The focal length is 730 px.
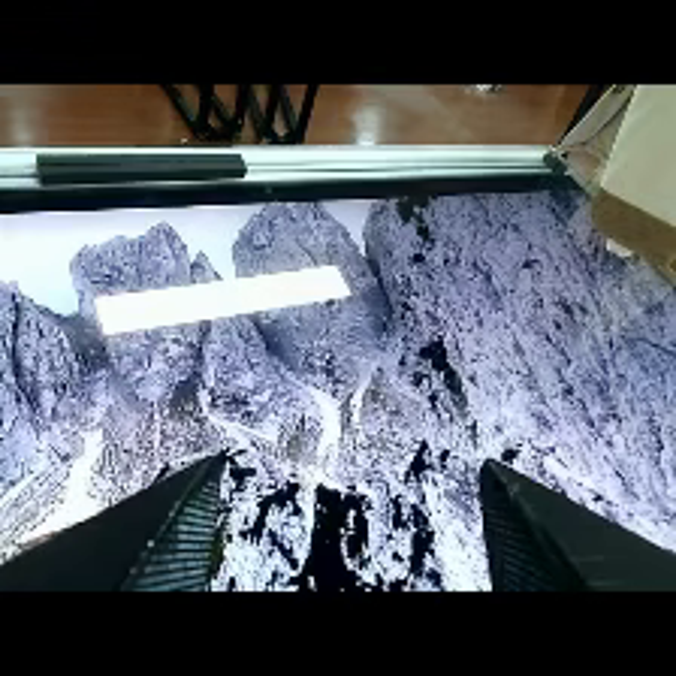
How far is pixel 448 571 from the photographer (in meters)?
0.103

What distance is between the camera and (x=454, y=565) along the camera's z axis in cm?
10.5
